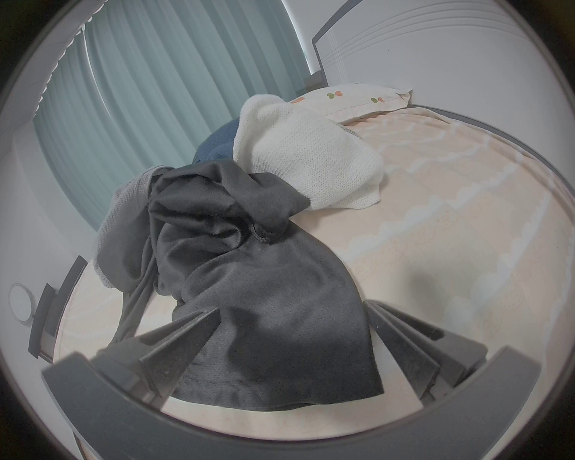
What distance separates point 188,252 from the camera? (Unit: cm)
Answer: It's 11.5 cm away.
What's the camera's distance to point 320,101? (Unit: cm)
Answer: Approximately 34.4 cm.
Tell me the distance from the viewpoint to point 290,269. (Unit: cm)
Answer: It's 10.7 cm away.
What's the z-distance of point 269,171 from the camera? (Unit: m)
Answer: The depth is 0.144 m.
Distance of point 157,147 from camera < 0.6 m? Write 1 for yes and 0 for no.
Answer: 0
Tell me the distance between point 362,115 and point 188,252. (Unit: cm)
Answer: Straight line: 49.1 cm.
